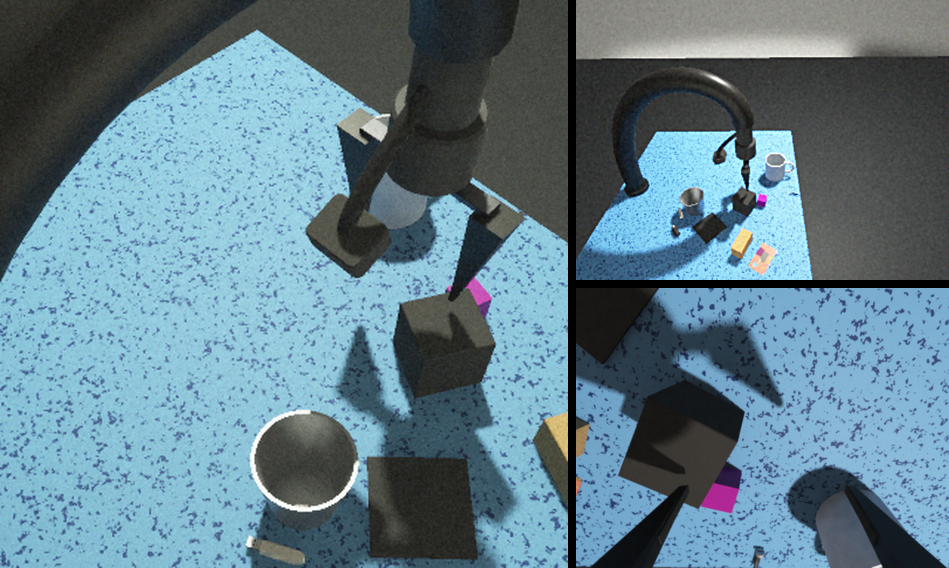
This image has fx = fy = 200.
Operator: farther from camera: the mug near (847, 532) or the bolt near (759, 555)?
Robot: bolt
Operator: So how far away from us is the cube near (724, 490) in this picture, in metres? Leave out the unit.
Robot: 0.194
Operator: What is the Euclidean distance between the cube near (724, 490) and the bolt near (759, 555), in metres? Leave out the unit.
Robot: 0.122
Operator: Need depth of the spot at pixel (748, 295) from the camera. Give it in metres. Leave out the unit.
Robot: 0.163
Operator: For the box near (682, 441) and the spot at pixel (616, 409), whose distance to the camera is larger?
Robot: spot at pixel (616, 409)
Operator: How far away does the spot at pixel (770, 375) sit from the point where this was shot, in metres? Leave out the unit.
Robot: 0.186
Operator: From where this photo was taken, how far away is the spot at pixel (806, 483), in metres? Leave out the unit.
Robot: 0.230
